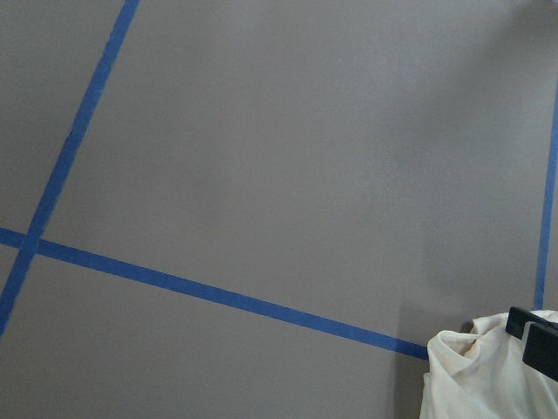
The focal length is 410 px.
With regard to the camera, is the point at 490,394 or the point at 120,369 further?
the point at 490,394

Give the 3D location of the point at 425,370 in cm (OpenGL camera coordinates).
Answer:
(11.4, -12.4, -31.6)

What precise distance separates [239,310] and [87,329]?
9.9 centimetres

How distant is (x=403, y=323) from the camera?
1.042 feet

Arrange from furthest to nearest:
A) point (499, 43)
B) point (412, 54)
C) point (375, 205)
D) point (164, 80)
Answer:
point (499, 43) > point (412, 54) > point (375, 205) > point (164, 80)

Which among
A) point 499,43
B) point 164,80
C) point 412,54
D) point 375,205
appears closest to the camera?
point 164,80

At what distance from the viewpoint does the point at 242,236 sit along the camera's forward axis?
29.7 centimetres

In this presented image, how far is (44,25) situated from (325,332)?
0.982 feet

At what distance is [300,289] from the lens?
0.301 m

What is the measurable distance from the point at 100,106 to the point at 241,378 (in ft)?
0.706

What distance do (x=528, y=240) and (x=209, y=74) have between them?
0.308m

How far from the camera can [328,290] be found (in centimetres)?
30.7

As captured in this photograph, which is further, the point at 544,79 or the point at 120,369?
the point at 544,79

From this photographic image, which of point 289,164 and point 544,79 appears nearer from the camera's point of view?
point 289,164

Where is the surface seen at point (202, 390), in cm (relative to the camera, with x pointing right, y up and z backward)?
(-5.2, -12.0, -27.4)

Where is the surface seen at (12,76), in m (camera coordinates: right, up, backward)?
(-0.182, 0.092, -0.275)

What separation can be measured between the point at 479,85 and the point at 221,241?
0.912 ft

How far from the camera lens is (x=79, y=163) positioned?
0.277 m

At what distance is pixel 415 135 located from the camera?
34.8cm

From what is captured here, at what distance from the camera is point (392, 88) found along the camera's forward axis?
13.80 inches

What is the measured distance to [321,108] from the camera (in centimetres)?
33.0

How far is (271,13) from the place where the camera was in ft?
1.092

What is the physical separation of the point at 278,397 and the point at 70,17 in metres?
0.309
